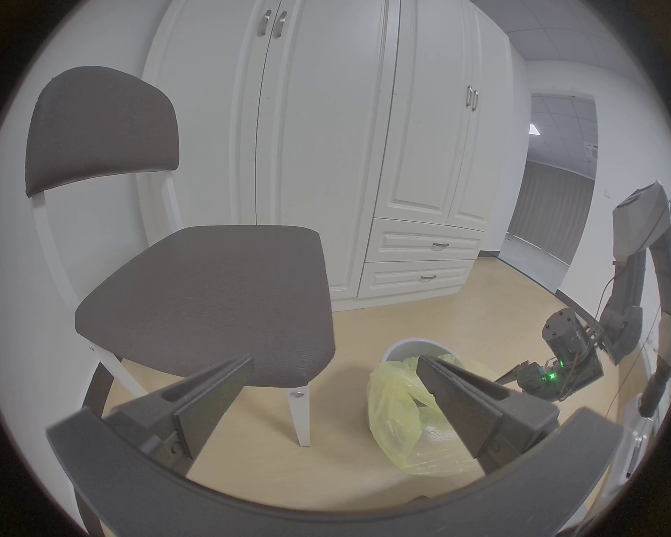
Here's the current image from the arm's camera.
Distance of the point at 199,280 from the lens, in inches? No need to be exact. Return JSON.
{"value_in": 8}

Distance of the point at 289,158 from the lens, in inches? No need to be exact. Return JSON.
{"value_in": 19}

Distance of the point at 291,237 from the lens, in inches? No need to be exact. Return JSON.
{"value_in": 14}

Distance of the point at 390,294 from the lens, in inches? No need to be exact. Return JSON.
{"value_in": 34}

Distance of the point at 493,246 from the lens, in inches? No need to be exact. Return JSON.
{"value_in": 73}

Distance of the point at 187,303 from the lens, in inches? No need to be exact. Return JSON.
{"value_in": 6}

